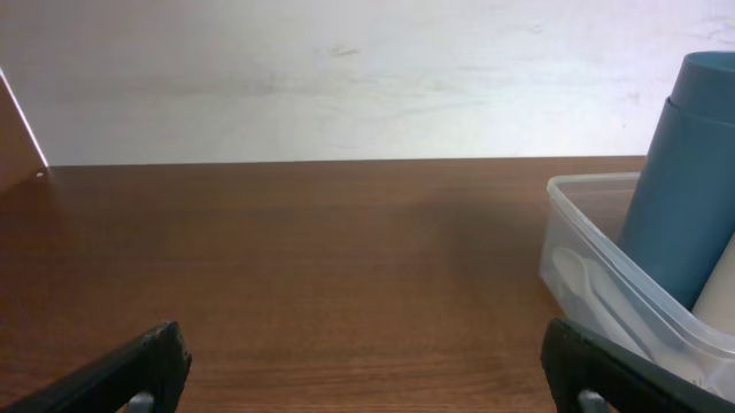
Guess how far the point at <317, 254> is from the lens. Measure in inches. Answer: It's 16.0 in away.
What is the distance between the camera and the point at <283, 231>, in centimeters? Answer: Approximately 44.9 cm.
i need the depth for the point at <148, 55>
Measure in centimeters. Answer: 55.2 cm.
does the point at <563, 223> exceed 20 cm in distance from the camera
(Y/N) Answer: Y
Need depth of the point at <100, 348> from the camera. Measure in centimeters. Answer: Approximately 30.3 cm.
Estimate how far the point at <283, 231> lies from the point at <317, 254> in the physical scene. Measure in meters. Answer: It comes to 0.067 m.
